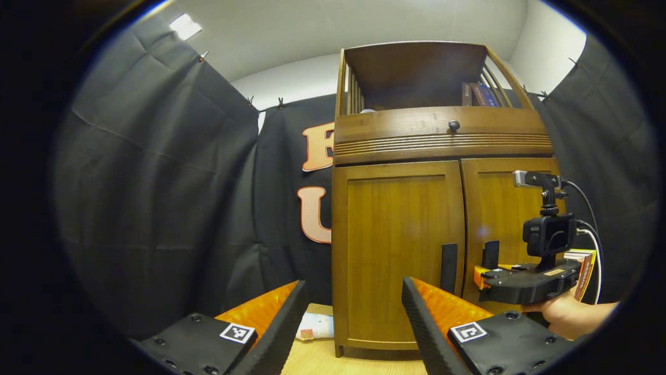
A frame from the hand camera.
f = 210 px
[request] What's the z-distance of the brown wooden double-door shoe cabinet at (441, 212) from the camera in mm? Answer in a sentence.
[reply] The estimated depth of the brown wooden double-door shoe cabinet at (441, 212) from the camera is 365 mm.
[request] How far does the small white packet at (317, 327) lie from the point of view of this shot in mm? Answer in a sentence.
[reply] The small white packet at (317, 327) lies at roughly 474 mm from the camera.
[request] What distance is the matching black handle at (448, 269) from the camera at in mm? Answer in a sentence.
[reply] The depth of the matching black handle at (448, 269) is 307 mm.
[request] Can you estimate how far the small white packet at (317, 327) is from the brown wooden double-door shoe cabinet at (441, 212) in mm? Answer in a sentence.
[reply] The vector from the brown wooden double-door shoe cabinet at (441, 212) to the small white packet at (317, 327) has a length of 514 mm.
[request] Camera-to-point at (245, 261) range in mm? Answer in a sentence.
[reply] The range from the camera to the point at (245, 261) is 900 mm.
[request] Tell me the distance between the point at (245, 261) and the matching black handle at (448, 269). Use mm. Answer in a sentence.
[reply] The distance of the point at (245, 261) from the matching black handle at (448, 269) is about 926 mm.
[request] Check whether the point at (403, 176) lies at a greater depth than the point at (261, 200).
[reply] no
